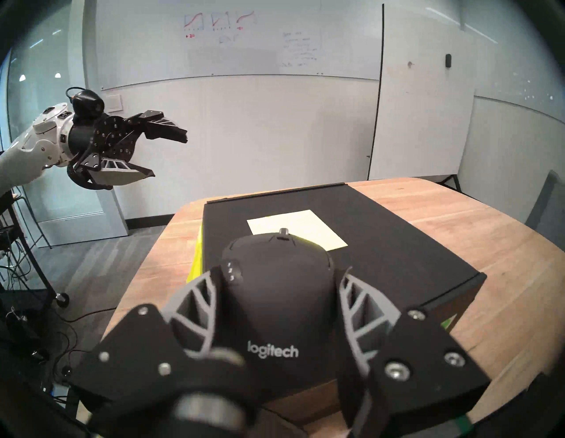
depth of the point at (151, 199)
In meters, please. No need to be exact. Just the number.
1.9
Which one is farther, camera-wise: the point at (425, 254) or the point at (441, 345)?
point at (425, 254)
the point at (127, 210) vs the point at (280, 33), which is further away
point at (127, 210)
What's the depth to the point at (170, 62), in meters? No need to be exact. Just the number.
1.4
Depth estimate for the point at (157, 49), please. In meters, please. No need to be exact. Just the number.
1.3
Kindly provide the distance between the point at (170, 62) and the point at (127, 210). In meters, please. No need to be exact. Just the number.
1.3
